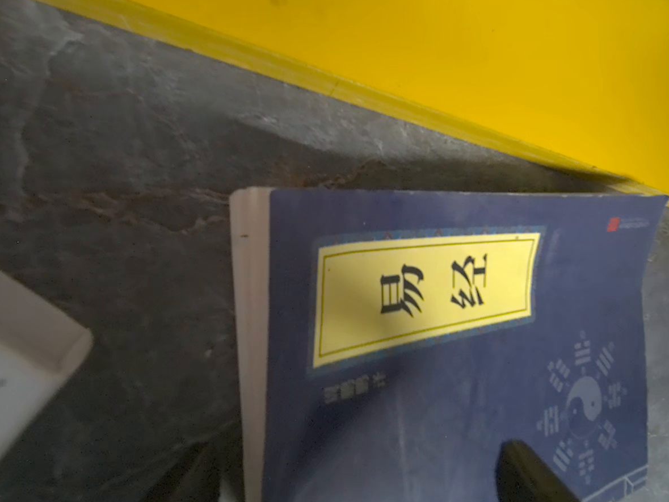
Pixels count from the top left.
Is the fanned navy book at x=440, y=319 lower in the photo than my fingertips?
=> no
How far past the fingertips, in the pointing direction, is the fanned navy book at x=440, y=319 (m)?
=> 0.041 m
